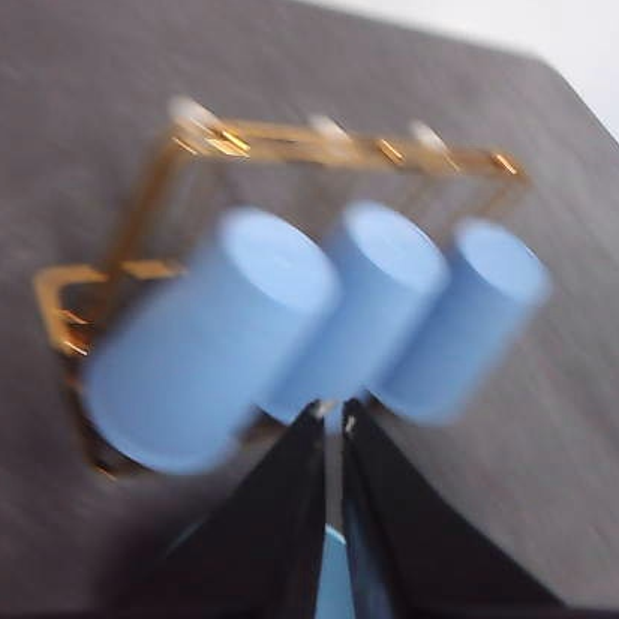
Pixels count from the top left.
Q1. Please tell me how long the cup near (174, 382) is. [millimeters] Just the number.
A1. 127

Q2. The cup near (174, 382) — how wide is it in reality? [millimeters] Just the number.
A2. 67

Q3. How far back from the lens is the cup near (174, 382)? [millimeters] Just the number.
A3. 291

